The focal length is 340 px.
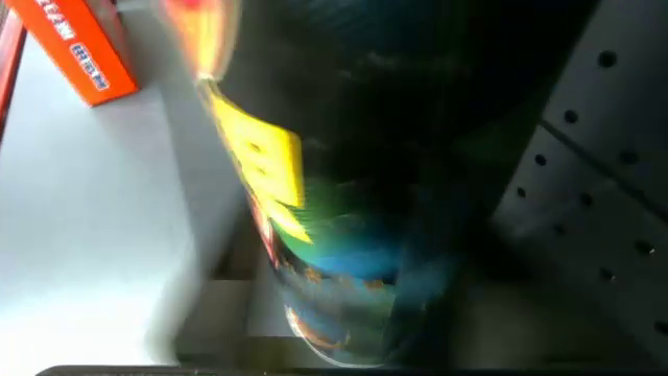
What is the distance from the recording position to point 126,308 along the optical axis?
0.614 ft

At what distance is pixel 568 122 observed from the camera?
0.139 meters

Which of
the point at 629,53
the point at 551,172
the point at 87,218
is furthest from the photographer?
the point at 87,218

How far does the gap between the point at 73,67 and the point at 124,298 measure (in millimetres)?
179

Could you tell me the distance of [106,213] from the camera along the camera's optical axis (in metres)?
0.229

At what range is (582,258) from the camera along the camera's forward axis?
0.159 metres

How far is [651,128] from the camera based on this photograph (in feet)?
0.373

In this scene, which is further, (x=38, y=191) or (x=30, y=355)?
(x=38, y=191)

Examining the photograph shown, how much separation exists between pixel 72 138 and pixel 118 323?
0.588ft

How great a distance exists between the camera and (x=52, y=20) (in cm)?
22.6

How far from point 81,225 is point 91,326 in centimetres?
7.5

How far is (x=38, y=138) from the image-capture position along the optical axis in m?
0.281

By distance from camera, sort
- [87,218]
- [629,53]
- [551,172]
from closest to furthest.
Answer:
[629,53], [551,172], [87,218]

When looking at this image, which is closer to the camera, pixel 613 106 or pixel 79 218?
pixel 613 106

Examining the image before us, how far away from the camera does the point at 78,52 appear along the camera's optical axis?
245 mm

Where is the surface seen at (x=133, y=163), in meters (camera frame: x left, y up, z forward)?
(0.151, 0.019, 0.257)

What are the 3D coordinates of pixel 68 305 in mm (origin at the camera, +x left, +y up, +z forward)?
(149, -66, 190)

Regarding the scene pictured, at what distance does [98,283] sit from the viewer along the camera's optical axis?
0.197 metres

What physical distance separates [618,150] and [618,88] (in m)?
0.024

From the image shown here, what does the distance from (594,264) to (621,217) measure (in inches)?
1.20

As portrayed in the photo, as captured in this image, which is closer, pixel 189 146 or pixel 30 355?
pixel 30 355

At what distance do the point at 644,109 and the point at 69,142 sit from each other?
1.176 ft

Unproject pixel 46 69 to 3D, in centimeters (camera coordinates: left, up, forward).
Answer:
(29.5, 12.3, 34.8)
